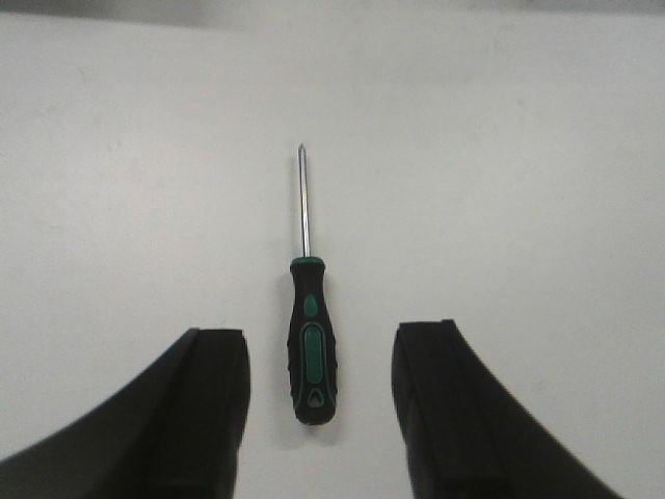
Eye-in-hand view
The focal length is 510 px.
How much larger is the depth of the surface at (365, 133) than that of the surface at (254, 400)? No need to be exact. 109 mm
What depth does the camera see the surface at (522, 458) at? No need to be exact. 71 mm
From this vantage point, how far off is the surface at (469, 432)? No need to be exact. 78 mm
